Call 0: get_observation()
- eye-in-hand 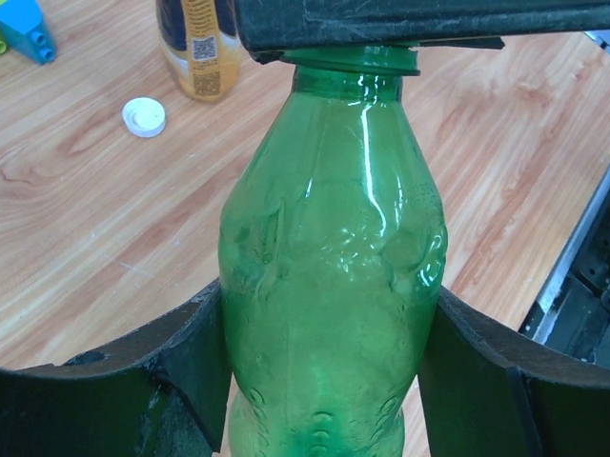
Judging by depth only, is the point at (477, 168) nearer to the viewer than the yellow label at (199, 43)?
no

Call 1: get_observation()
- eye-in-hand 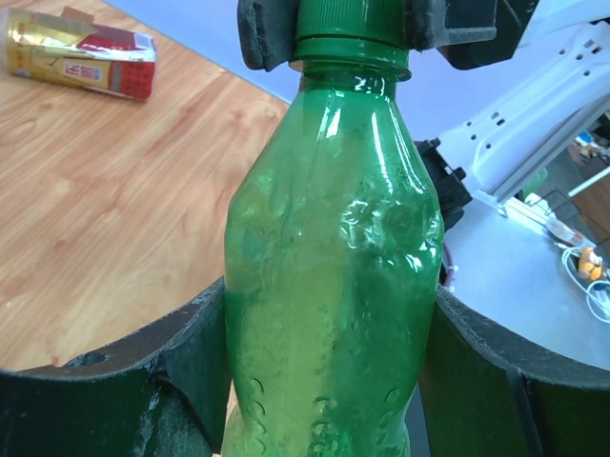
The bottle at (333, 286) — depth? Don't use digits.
nine centimetres

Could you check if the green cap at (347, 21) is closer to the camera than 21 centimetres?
yes

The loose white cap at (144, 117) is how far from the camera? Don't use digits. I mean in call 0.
thirty-three centimetres

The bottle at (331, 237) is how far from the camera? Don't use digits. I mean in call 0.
nine centimetres

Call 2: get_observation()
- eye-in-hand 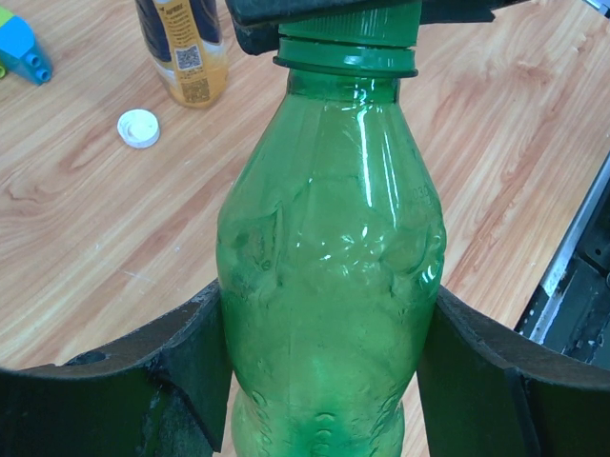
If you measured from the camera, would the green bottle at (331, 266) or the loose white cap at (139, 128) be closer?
the green bottle

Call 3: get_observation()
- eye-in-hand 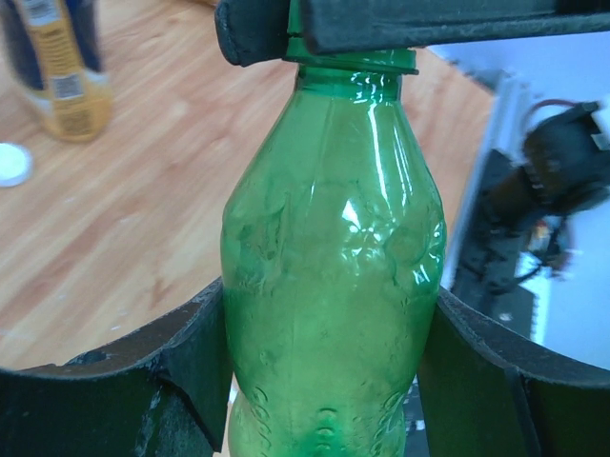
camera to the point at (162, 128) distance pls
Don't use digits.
thirty-seven centimetres

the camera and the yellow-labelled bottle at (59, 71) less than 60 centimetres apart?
yes

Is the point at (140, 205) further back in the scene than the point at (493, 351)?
yes

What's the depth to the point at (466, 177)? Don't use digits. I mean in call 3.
forty-nine centimetres

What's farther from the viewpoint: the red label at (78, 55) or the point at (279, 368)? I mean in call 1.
the red label at (78, 55)

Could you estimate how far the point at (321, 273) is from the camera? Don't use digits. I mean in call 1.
nine centimetres

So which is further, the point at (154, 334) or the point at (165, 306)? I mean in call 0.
the point at (165, 306)

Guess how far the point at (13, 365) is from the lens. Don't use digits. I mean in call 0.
twenty-six centimetres

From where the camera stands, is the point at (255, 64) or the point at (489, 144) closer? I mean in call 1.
the point at (255, 64)

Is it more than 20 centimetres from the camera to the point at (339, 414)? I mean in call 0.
no

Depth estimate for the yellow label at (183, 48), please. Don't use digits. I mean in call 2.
twenty-nine centimetres

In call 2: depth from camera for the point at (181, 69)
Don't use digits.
thirty-one centimetres

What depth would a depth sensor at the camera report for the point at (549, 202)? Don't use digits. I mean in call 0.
thirty-nine centimetres

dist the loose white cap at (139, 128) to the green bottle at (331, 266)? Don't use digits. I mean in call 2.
thirty centimetres

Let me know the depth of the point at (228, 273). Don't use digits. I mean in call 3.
eleven centimetres

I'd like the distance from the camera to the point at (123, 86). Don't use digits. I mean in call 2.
thirty-six centimetres

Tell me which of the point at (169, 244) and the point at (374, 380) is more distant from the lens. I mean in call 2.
the point at (169, 244)

